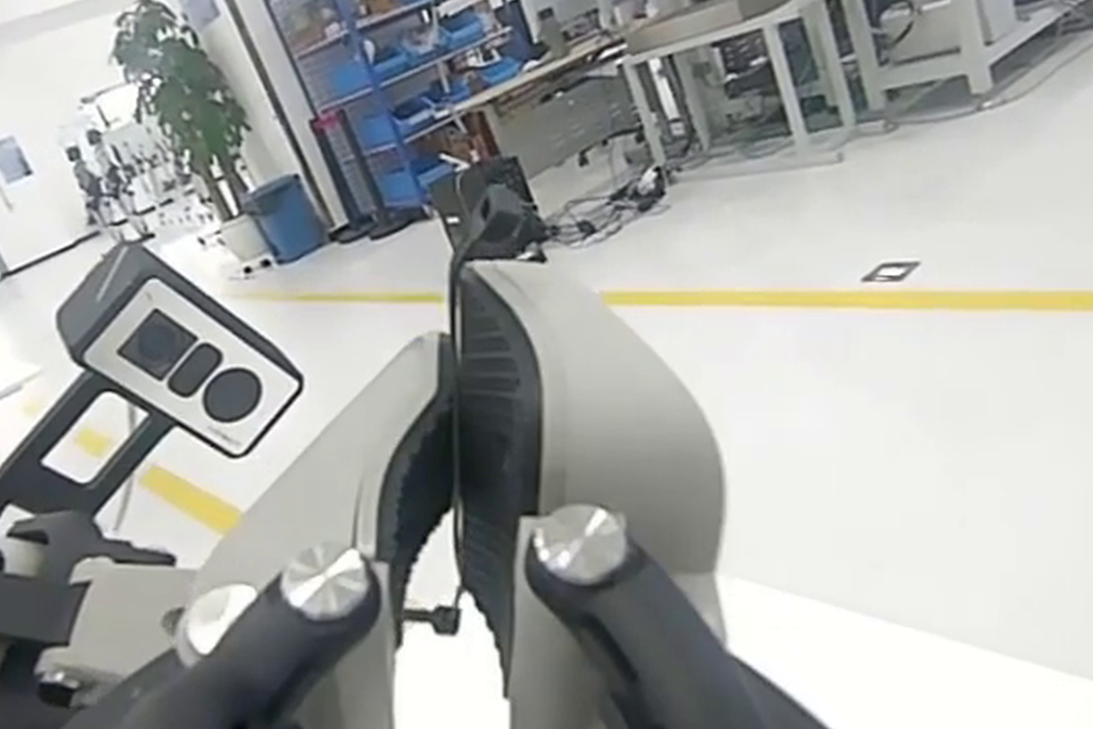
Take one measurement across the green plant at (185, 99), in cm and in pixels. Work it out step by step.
Real size ≈ 129.0 cm
Endpoints: (124, 10), (247, 190)
Size in the image = √((247 − 124)² + (190 − 10)²) = 218 px
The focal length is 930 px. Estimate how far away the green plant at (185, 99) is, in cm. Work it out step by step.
Distance = focal length × real size ÷ size in the image = 930 × 129.0 ÷ 218 = 550.3 cm
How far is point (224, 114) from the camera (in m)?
5.626
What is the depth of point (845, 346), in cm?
230.5
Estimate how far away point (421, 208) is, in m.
5.516
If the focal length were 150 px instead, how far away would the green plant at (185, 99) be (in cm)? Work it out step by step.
Distance = focal length × real size ÷ size in the image = 150 × 129.0 ÷ 218 = 88.8 cm
